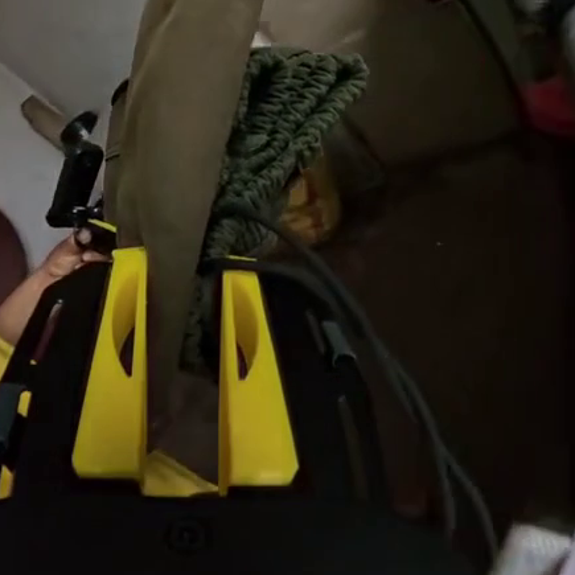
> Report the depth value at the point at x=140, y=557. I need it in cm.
It's about 4.3 centimeters away.
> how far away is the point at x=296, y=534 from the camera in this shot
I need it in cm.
About 5.1 centimeters.
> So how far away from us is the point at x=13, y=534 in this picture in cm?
About 3.8 centimeters.
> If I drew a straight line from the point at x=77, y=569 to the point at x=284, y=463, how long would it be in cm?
My estimate is 4.0 centimeters.
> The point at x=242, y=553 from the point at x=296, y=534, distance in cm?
It's about 0.9 centimeters.
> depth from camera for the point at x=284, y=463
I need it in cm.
About 6.6 centimeters.
